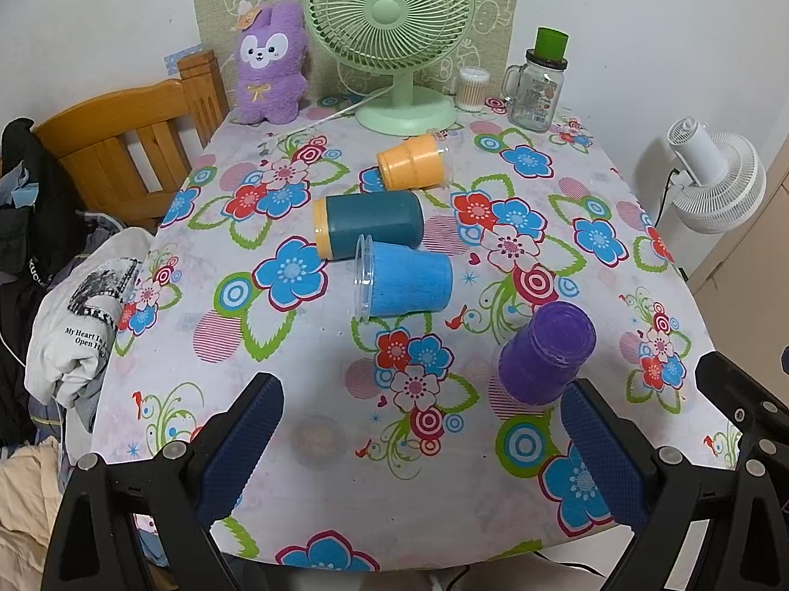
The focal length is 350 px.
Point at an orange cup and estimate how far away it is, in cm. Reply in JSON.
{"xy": [414, 161], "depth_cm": 40.1}
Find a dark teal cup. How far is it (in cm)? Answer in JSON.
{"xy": [368, 222], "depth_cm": 34.0}
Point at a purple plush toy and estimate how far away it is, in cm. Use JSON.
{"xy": [272, 64], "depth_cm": 47.1}
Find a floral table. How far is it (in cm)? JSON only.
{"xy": [531, 450], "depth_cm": 26.0}
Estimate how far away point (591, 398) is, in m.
0.091
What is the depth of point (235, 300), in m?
0.333
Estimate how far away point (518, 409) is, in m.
0.284
